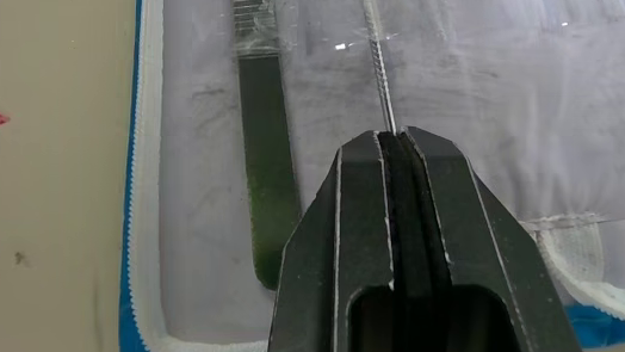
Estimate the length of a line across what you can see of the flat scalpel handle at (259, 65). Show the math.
True span ≈ 1.1 cm
Edges: (237, 67), (279, 64)
Span in pixels = √((279 - 237)² + (67 - 64)²) = 42 px
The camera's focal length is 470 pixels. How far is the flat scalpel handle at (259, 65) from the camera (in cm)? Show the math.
Depth = focal length · true span / span in pixels = 470 · 1.1 / 42 = 12.3 cm
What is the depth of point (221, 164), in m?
0.113
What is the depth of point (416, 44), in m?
0.119
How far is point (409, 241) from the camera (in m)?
0.064
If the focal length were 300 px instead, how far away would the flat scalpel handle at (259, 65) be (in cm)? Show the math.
Depth = focal length · true span / span in pixels = 300 · 1.1 / 42 = 7.9 cm
